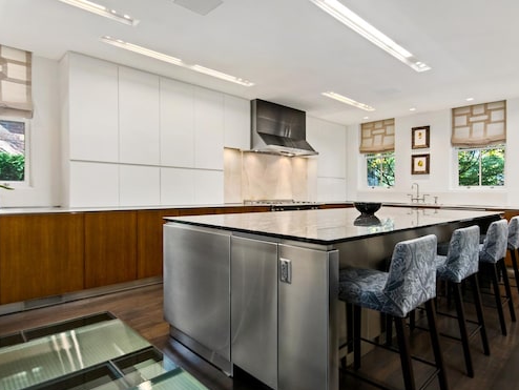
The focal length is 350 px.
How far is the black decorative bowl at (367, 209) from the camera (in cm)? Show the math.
Endpoints: (353, 205), (381, 205)
Physical size ≈ 21.3 cm
Size in the image = 381 − 353 = 28 px
Distance = focal length × physical size ÷ size in the image = 350 × 21.3 ÷ 28 = 266.2 cm
